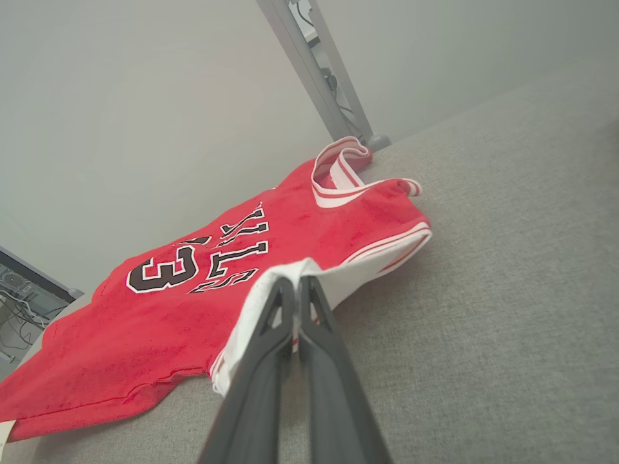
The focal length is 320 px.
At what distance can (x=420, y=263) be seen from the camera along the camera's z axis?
20.1 centimetres

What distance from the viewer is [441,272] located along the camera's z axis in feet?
0.619

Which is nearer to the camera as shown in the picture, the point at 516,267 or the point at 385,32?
the point at 516,267

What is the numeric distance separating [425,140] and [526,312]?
199 mm

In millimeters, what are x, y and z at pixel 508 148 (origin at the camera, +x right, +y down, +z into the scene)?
(143, -60, 239)

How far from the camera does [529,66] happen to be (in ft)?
1.713

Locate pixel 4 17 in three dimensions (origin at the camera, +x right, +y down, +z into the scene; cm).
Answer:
(-48.8, -34.7, 48.0)

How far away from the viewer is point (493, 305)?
0.160 metres

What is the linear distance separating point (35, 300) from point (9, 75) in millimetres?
1043

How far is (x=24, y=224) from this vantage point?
727 mm

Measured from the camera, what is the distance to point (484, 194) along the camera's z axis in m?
0.217

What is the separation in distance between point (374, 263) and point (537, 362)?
0.080 m

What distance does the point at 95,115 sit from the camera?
0.591 meters

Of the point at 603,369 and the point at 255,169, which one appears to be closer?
the point at 603,369

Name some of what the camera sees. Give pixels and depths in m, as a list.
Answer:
- garment (169,303): 0.268 m

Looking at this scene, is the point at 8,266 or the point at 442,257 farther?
the point at 8,266

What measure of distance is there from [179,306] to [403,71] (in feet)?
1.659

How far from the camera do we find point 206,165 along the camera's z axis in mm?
660
